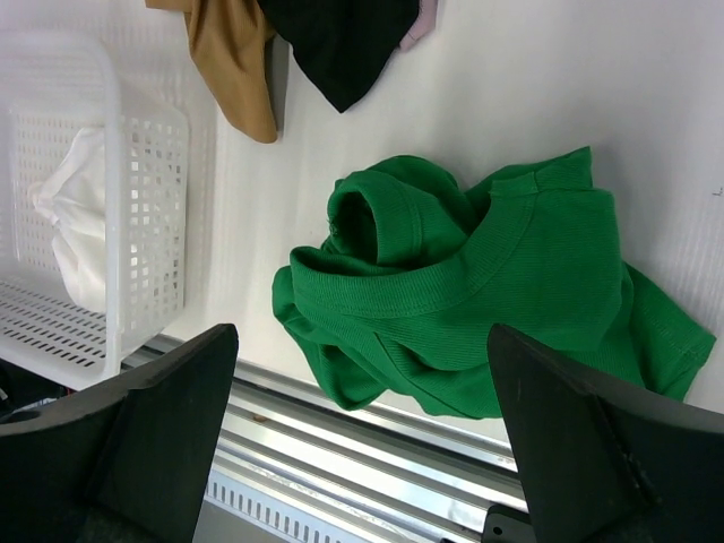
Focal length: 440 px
### please estimate depth for the table near (634, 102)
0.256m.

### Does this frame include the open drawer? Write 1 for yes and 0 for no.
0

### Depth reading at point (674, 227)?
0.256m.

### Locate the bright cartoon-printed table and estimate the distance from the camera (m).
I'd need a view that shows the bright cartoon-printed table, and this one doesn't.

### the depth at the green garment near (474, 293)?
0.226m.

